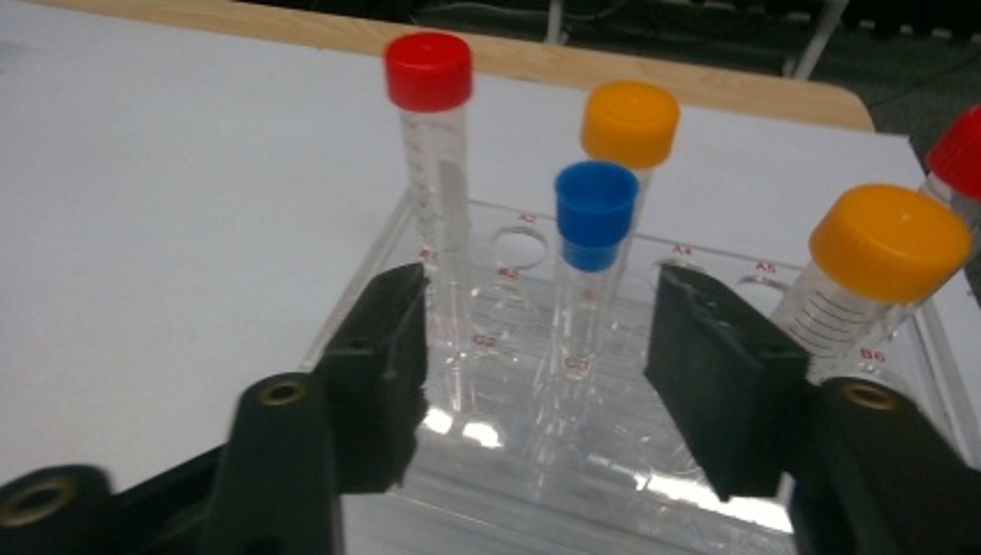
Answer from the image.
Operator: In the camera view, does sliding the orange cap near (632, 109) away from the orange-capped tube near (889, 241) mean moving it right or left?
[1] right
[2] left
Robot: 2
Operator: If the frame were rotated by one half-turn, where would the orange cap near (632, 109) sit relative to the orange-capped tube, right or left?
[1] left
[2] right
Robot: 2
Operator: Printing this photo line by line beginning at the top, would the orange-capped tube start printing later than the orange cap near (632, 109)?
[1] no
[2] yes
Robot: 2
